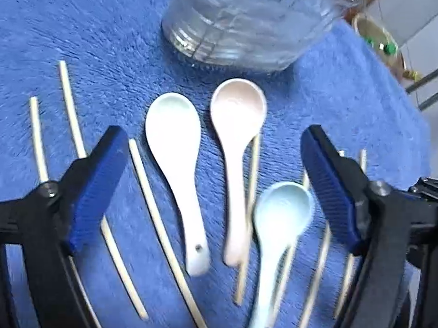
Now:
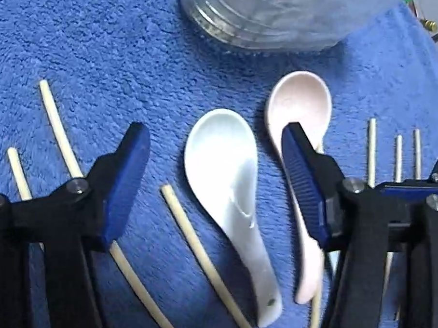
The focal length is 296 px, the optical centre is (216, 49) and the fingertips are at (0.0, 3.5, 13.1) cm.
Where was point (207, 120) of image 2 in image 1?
[165, 98]
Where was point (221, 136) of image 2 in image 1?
[174, 112]
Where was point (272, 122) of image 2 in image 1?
[214, 113]
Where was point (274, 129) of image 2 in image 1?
[215, 119]
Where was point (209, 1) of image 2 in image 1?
[179, 26]
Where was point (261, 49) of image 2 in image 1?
[217, 65]
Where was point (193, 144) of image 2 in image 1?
[153, 113]
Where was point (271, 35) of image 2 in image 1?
[221, 52]
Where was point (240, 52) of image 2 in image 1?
[202, 66]
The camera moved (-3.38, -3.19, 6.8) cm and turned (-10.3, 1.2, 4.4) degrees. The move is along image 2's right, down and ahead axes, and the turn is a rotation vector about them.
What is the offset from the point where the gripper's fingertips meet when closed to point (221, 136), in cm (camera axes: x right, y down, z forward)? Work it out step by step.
Same point in image 1: (174, 112)
Lens distortion: small
Without the rotation = (174, 112) rotated by (10.3, -1.2, -4.4) degrees = (172, 61)
Disparity in y = 61 − 136 = -75 px
Pixels from centre = 61 − 49 = 12 px
Depth = (focal length × move down − pixels from centre × move ahead) ÷ disparity = (296 × (-3.19) − 12 × 6.8) ÷ (-75) = (-944.24 − 81.6) ÷ (-75) = -1025.84 ÷ (-75) = 13.7 cm
Right of the camera = (x − centre x) × depth ÷ focal length = (221 − 216) × 13.7 ÷ 296 = 0.2 cm
Down from the camera = (y − centre y) × depth ÷ focal length = (136 − 49) × 13.7 ÷ 296 = 4.0 cm
From the fingertips = (right, down, depth) − fingertips = (0.2, 4.0, 13.7) − (0.0, 3.5, 13.1) = (0.2, 0.5, 0.6) cm
Between the fingers? yes
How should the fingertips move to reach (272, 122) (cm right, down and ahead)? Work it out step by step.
Same point in image 1: (214, 113)
Lens distortion: small
Without the rotation = (214, 113) rotated by (10.3, -1.2, -4.4) degrees = (211, 59)
Disparity in y = 59 − 122 = -63 px
Pixels from centre = 59 − 49 = 10 px
Depth = (focal length × move down − pixels from centre × move ahead) ÷ disparity = (296 × (-3.19) − 10 × 6.8) ÷ (-63) = (-944.24 − 68) ÷ (-63) = -1012.24 ÷ (-63) = 16.1 cm
Right of the camera ≈ 3.1 cm
Down from the camera ≈ 4.1 cm
From the fingertips = (right, down, depth) − fingertips = (3.1, 4.1, 16.1) − (0.0, 3.5, 13.1) = (3.1, 0.6, 3.0) cm
Between the fingers? no
